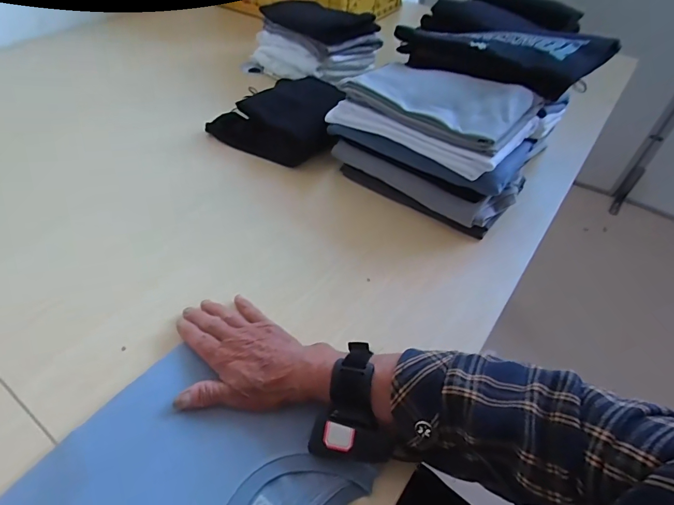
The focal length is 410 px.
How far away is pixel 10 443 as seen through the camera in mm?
375

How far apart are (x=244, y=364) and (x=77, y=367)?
18.5 centimetres

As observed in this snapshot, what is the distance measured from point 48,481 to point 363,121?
0.556 m

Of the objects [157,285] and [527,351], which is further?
[527,351]

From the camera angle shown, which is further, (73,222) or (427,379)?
(73,222)

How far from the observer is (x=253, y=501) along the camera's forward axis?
0.336m

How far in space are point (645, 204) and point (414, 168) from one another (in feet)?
7.029

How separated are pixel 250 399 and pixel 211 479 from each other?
0.228ft

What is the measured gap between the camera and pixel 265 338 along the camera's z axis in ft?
1.367

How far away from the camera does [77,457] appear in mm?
350

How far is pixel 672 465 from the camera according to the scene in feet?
0.726

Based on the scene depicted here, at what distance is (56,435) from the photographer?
1.243ft

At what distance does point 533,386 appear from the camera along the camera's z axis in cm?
30.2

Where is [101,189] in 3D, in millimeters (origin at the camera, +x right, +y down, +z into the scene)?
(-325, -87, 566)

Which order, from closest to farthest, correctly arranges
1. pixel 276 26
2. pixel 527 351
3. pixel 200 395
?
pixel 200 395 → pixel 276 26 → pixel 527 351

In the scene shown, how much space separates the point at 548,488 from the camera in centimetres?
27.4

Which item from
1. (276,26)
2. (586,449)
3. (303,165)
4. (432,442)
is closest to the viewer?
(586,449)

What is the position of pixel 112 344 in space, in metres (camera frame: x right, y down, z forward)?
(-0.243, 0.100, 0.443)

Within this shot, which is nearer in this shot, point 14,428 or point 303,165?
point 14,428

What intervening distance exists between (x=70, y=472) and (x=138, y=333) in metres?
0.146

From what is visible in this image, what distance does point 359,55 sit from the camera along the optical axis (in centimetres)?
85.3

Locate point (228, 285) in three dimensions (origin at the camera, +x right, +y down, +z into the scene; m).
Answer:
(-0.135, 0.041, 0.513)

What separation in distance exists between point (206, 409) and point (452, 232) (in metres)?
0.397
